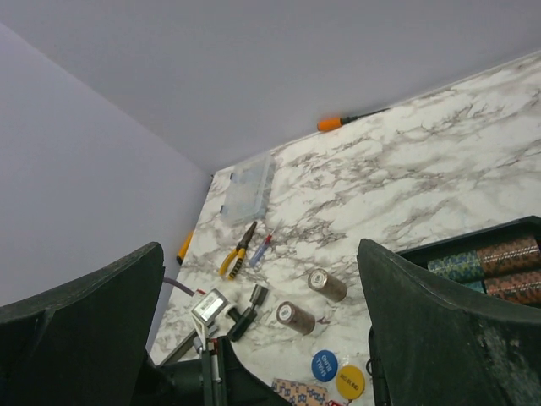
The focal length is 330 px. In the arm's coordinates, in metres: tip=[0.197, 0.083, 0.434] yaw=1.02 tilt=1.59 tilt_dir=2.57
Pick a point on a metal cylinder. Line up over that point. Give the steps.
Metal cylinder: at (322, 282)
Going straight down, the gripper lands at: (485, 403)
Error right in the image ≈ -0.164 m
Error up in the image ≈ 0.190 m
Image right, in the arm's axes = (cos(yaw), sin(yaw)) = (cos(1.02), sin(1.02)) = (0.523, 0.852)
Image up, in the arm's axes = (-sin(yaw), cos(yaw)) = (-0.852, 0.523)
Move = error right * image right + error up * image up = -0.164 * (0.523, 0.852) + 0.190 * (-0.852, 0.523) = (-0.248, -0.040) m
New position = tip + move = (0.197, 0.083) + (-0.248, -0.040) = (-0.051, 0.043) m
Length of the move = sqrt((-0.248)^2 + (-0.040)^2) = 0.251 m
Lined up already (within 0.02 m)? 0.251 >= 0.02, so no
